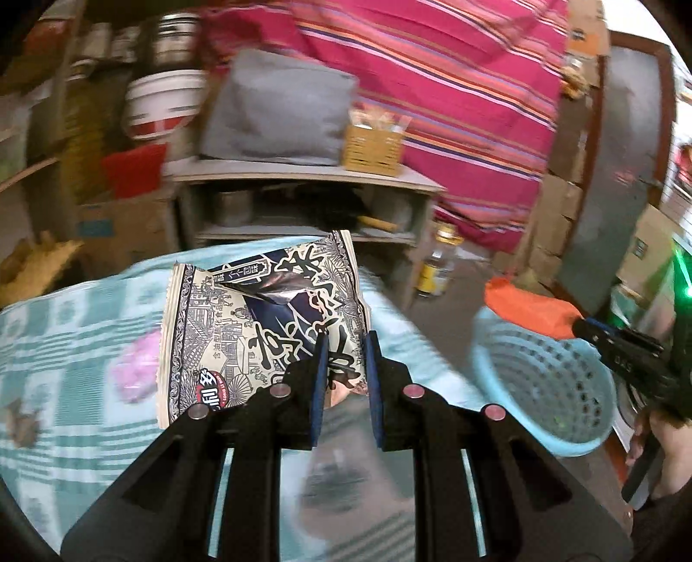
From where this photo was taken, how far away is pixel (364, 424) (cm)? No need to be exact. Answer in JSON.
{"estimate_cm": 20}

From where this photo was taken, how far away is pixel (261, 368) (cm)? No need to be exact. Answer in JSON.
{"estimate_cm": 11}

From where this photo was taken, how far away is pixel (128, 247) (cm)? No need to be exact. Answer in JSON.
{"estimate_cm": 53}

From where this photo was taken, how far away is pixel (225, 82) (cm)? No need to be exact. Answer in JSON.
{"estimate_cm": 61}

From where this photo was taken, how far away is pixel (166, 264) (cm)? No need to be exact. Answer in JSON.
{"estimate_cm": 33}

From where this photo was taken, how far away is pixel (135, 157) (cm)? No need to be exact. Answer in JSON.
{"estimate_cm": 48}

